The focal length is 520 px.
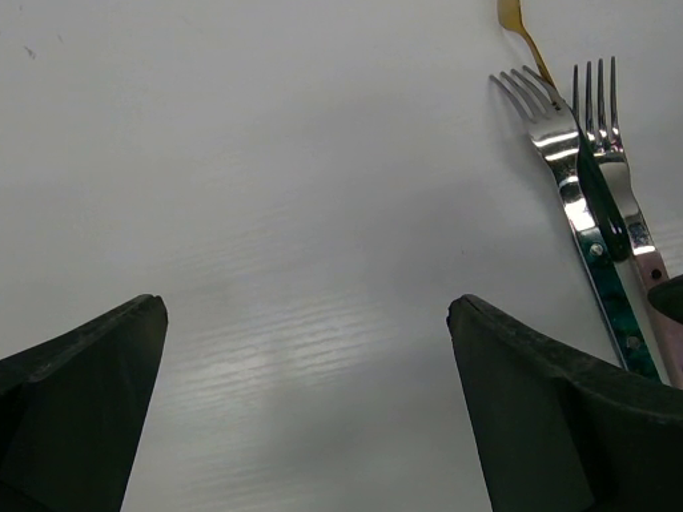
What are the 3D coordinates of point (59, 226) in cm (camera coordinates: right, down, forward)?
(-15.2, -1.6, 27.5)

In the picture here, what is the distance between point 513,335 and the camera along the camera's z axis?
0.358 ft

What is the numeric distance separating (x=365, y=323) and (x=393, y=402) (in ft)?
0.130

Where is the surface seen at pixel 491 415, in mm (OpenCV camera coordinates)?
(34, 36, 118)

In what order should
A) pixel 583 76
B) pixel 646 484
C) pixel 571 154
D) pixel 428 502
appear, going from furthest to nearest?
pixel 583 76 → pixel 571 154 → pixel 428 502 → pixel 646 484

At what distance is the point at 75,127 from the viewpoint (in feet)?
0.943

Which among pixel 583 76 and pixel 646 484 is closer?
pixel 646 484

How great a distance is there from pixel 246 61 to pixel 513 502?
26.1 centimetres

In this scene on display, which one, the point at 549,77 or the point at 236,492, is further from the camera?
the point at 549,77

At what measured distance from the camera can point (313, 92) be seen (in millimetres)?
287

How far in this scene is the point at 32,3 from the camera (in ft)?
1.005

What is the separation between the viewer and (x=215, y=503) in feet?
0.798

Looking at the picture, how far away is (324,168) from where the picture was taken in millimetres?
277

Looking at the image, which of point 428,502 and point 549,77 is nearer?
point 428,502

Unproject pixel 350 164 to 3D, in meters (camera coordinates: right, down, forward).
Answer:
(0.005, -0.049, 0.277)

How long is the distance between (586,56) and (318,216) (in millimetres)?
172

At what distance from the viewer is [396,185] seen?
27.3cm

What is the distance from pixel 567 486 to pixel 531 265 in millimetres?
192

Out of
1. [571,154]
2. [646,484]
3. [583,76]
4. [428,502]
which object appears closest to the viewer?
[646,484]

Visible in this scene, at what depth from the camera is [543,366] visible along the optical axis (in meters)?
0.092

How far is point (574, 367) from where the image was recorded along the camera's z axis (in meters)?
0.091

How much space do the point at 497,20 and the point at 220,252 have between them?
0.659 feet

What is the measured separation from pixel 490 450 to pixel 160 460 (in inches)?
7.24
